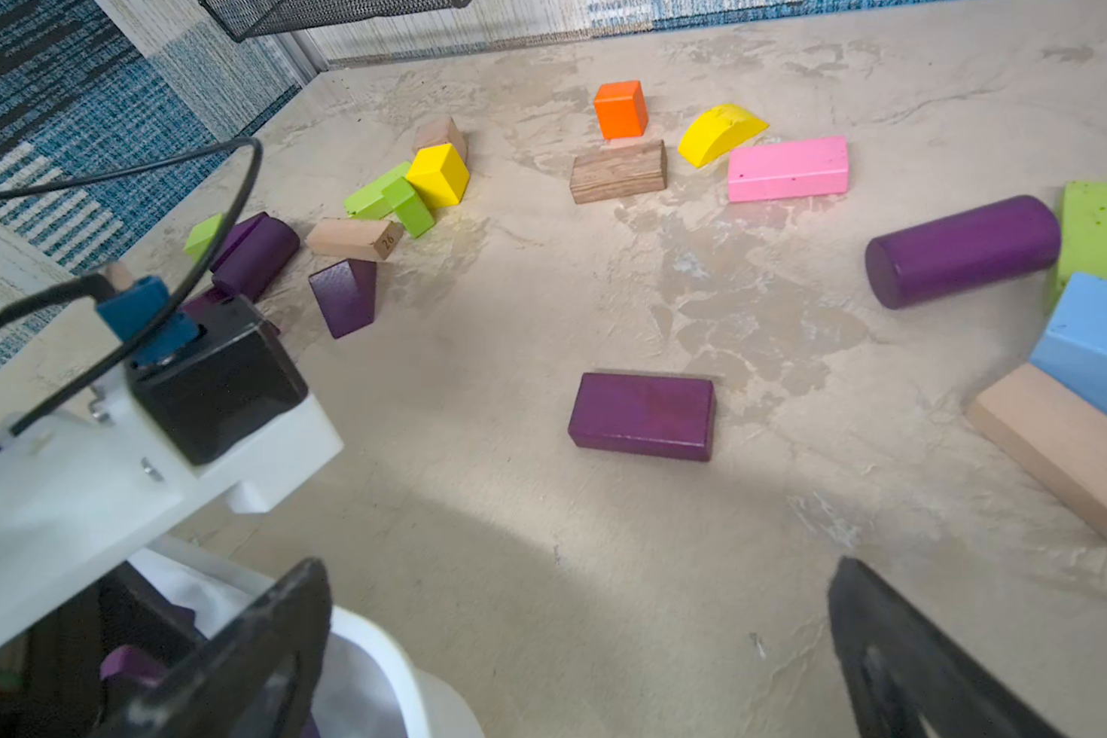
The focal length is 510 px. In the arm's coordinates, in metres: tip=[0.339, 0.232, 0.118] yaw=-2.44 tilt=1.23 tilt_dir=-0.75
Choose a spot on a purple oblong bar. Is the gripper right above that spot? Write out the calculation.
Purple oblong bar: at (641, 414)
Spot straight below the gripper: (678, 694)
Offset right in the picture ≈ -0.002 m
Offset up in the picture ≈ 0.088 m
Picture right, in the arm's axes = (cos(yaw), sin(yaw)) = (cos(-2.44), sin(-2.44)) = (-0.764, -0.645)
Picture up, in the arm's axes = (-sin(yaw), cos(yaw)) = (0.645, -0.764)
Move = offset right × picture right + offset up × picture up = -0.002 × (-0.764, -0.645) + 0.088 × (0.645, -0.764) = (0.058, -0.066) m
Goal = tip + move = (0.339, 0.232) + (0.058, -0.066) = (0.397, 0.166) m
Distance to move = √(0.058² + (-0.066)²) = 0.088 m
Lined up (within 0.02 m)? 0.088 ≥ 0.02, so no
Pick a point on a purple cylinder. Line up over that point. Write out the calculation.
Purple cylinder: at (963, 250)
Spot straight below the gripper: (678, 694)
Offset right in the picture ≈ 0.133 m
Offset up in the picture ≈ 0.127 m
Picture right, in the arm's axes = (cos(yaw), sin(yaw)) = (cos(-2.44), sin(-2.44)) = (-0.764, -0.645)
Picture up, in the arm's axes = (-sin(yaw), cos(yaw)) = (0.645, -0.764)
Move = offset right × picture right + offset up × picture up = 0.133 × (-0.764, -0.645) + 0.127 × (0.645, -0.764) = (-0.020, -0.183) m
Goal = tip + move = (0.339, 0.232) + (-0.020, -0.183) = (0.319, 0.049) m
Distance to move = √((-0.020)² + (-0.183)²) = 0.184 m
Lined up before moving (within 0.02 m)? 0.184 ≥ 0.02, so no
